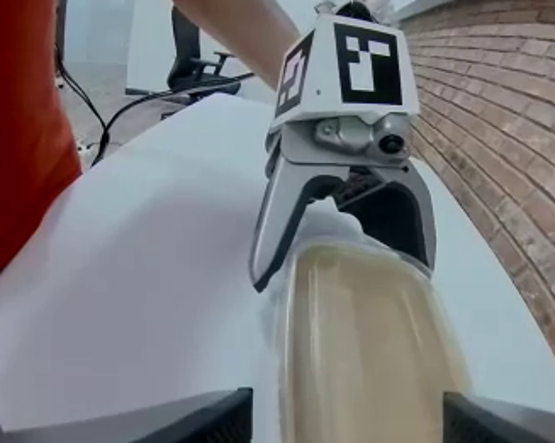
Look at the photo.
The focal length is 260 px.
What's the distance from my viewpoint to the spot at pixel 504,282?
0.294 m

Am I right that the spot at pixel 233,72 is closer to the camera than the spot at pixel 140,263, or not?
no

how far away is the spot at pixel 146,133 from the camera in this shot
0.397 m

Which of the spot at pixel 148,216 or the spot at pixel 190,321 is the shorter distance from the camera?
the spot at pixel 190,321

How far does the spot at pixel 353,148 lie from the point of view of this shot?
0.173 m

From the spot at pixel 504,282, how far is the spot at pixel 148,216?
0.488 m

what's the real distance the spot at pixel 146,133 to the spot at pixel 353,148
0.352 m

